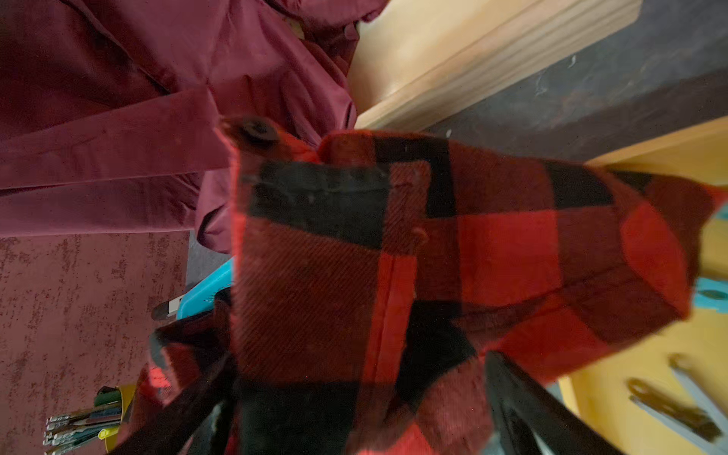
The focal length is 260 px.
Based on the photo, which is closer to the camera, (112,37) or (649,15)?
(649,15)

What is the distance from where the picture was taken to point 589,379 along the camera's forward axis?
0.17 m

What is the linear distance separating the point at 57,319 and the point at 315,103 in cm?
67.1

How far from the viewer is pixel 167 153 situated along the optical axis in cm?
18.3

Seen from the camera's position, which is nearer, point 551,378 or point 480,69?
point 551,378

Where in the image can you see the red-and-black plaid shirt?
(394,256)

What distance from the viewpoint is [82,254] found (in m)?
0.55

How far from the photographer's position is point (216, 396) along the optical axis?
0.259 feet

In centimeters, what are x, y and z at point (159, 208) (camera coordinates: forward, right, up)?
(23.5, -18.5, 1.2)

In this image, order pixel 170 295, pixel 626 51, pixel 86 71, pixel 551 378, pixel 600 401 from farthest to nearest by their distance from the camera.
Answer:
pixel 170 295
pixel 86 71
pixel 626 51
pixel 600 401
pixel 551 378

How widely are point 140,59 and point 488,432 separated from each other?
1.248 feet

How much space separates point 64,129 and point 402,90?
9.75 inches

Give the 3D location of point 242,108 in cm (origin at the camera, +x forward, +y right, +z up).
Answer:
(22.8, -10.5, 9.5)

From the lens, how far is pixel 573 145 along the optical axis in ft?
0.65

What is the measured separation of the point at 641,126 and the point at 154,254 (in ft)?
2.87

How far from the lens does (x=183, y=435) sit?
6.5 cm

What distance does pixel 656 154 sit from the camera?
12.7 cm

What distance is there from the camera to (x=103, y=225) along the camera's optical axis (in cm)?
20.7
